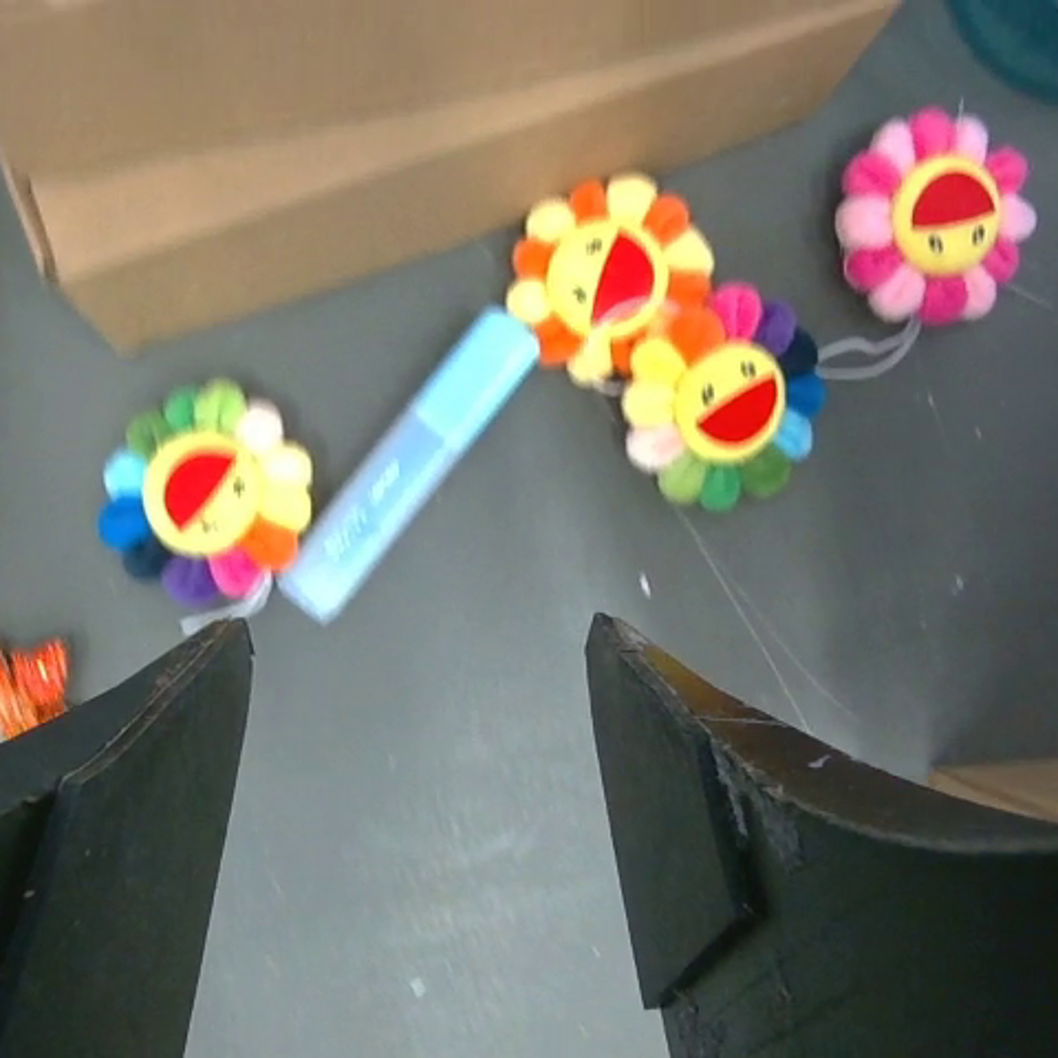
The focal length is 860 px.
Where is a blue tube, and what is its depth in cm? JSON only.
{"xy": [400, 463], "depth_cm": 28.2}
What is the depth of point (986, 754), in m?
0.304
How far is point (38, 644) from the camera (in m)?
0.293
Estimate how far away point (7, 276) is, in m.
0.294
